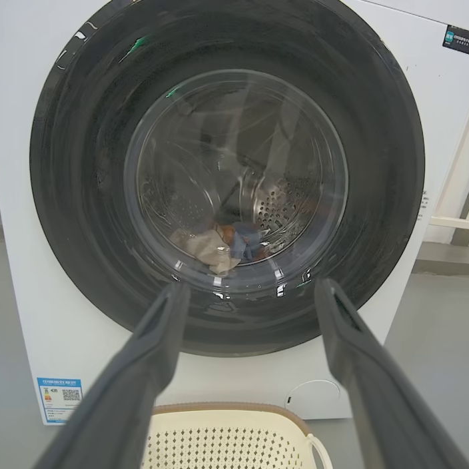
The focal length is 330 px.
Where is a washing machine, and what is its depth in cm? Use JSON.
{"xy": [224, 132], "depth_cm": 41.7}
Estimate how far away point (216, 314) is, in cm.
44.7
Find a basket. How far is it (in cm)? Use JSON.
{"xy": [212, 440], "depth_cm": 49.0}
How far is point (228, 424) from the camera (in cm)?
48.5
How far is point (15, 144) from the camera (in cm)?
35.2
